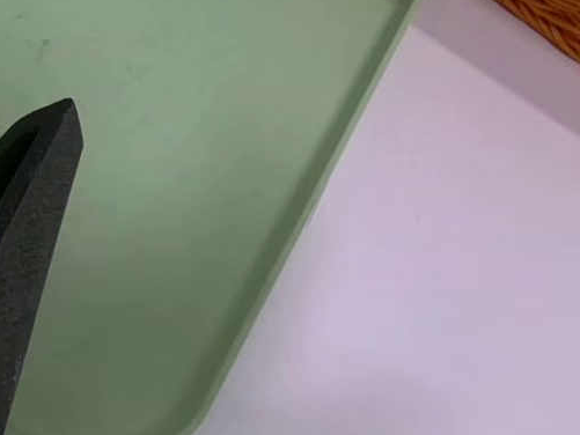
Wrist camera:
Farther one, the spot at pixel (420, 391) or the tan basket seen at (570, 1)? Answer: tan basket seen at (570, 1)
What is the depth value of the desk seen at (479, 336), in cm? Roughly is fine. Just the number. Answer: 28
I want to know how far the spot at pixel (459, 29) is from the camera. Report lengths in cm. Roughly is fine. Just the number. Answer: 34
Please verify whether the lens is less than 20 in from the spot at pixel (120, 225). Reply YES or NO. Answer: YES
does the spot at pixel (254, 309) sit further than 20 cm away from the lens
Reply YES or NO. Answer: YES
